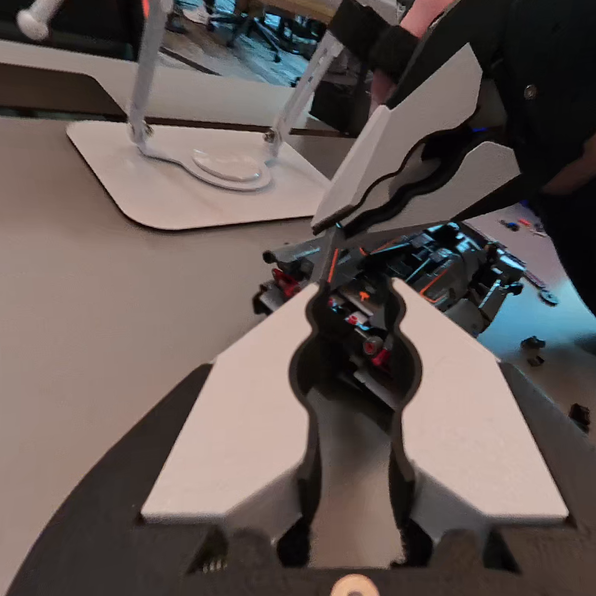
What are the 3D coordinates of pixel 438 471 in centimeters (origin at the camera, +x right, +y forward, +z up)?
(2.5, 6.4, -3.0)

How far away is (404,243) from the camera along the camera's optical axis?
0.819 ft

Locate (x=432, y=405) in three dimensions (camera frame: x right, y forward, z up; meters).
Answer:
(0.028, 0.077, -0.022)

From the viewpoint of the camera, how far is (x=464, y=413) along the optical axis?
2.93 inches

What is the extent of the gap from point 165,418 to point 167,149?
370mm

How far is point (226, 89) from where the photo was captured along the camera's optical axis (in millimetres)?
599

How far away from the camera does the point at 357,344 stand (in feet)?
0.660

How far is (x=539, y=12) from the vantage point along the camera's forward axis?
0.154 m

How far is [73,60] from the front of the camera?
0.514m

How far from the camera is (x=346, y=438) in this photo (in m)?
0.219

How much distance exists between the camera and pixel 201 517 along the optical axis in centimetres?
6.3

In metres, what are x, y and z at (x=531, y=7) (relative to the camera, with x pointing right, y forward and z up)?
(0.094, 0.154, 0.114)

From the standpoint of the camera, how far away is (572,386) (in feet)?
0.988
